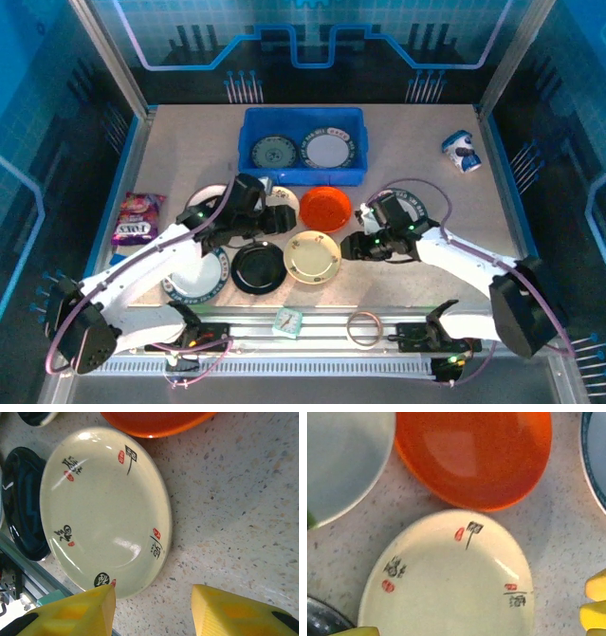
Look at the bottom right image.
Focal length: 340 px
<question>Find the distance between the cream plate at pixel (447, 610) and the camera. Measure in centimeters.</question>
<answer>26.3</answer>
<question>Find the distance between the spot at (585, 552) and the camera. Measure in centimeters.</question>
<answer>34.0</answer>
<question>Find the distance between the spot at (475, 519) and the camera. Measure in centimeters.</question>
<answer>25.8</answer>
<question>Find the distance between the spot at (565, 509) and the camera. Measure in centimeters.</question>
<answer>32.8</answer>
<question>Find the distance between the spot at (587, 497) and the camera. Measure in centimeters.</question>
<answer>34.4</answer>
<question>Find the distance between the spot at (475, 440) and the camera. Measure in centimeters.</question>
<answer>27.5</answer>
